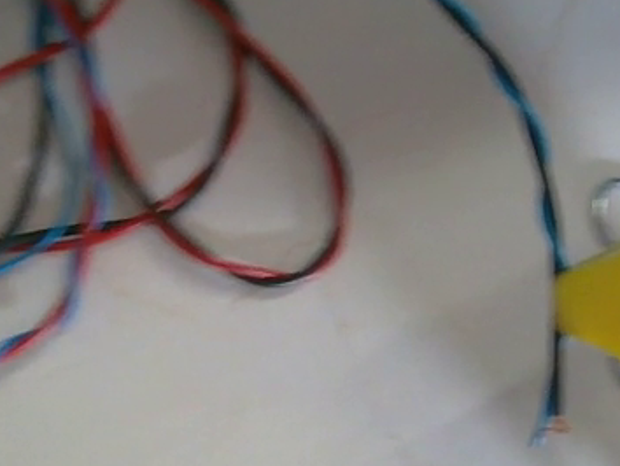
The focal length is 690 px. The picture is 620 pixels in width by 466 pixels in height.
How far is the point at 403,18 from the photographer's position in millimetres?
297

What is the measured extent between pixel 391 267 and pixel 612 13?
0.662ft

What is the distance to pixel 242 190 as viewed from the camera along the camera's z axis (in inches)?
9.80

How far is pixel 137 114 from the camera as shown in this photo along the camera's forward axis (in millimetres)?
236

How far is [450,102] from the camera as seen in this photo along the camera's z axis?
0.30m

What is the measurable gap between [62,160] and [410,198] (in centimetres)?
13.4

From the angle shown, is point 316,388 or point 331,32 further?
point 331,32

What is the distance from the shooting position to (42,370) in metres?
0.21

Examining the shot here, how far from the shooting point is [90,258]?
0.22m

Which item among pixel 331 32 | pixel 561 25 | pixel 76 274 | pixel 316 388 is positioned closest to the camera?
pixel 76 274

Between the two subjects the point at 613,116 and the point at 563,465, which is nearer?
the point at 563,465

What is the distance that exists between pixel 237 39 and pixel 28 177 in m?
0.09

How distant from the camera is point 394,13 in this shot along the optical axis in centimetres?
29.4

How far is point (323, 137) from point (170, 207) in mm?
67

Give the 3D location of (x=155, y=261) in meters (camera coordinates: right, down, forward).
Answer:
(-0.051, 0.010, 0.230)

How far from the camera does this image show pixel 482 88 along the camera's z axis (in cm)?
31.2

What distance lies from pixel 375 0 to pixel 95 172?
139 millimetres

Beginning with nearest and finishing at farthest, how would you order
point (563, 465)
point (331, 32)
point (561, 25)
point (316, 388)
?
point (316, 388), point (331, 32), point (563, 465), point (561, 25)

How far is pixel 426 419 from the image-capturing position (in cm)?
26.9

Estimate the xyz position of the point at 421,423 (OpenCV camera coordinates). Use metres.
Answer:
(0.044, 0.076, 0.268)

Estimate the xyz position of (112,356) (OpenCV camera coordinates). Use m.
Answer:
(-0.062, 0.039, 0.219)

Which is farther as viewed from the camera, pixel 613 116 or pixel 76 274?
pixel 613 116

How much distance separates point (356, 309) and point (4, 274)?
12.3 cm
